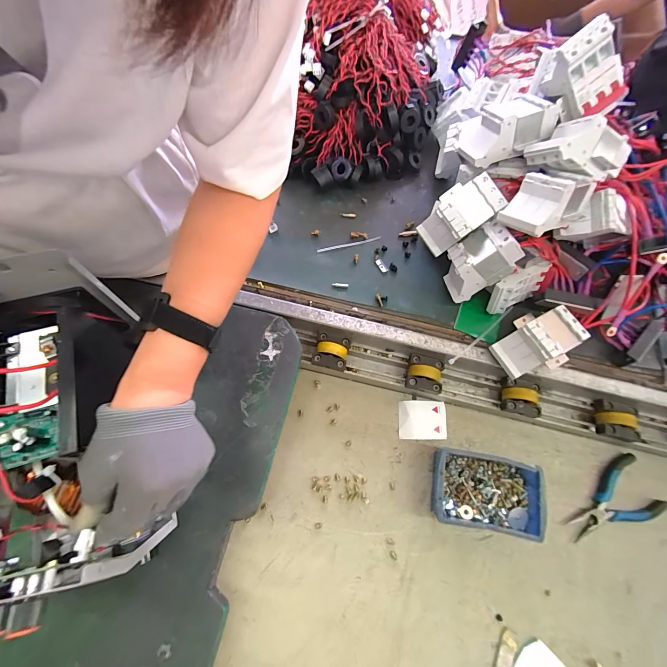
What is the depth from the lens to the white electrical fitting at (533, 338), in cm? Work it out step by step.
Opposite edges: (503, 370), (573, 315)
Real size across the line of sight ≈ 12.3 cm
Size in pixels = √((573 - 503)² + (370 - 315)²) = 89 px
Focal length ≈ 320 px
Depth = focal length × real size / size in pixels = 320 × 12.3 / 89 = 44.2 cm
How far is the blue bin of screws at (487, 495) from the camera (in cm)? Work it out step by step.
Opposite edges: (431, 482), (545, 504)
Real size across the line of sight ≈ 16.2 cm
Size in pixels = √((545 - 431)² + (504 - 482)²) = 116 px
Depth = focal length × real size / size in pixels = 320 × 16.2 / 116 = 44.7 cm
